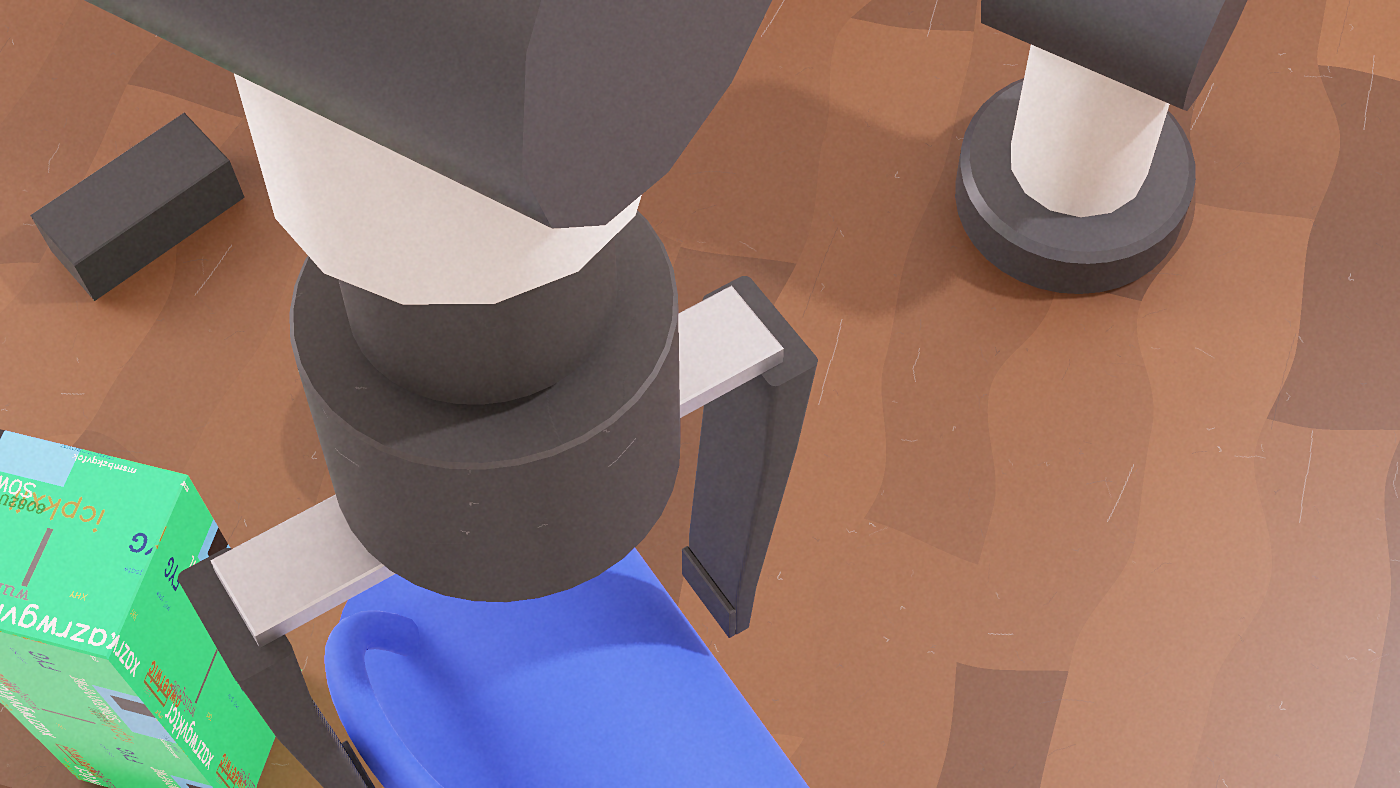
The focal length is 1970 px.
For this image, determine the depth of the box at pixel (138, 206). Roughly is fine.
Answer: 93 cm
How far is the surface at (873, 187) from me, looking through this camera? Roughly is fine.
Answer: 97 cm
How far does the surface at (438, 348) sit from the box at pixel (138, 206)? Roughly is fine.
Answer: 64 cm
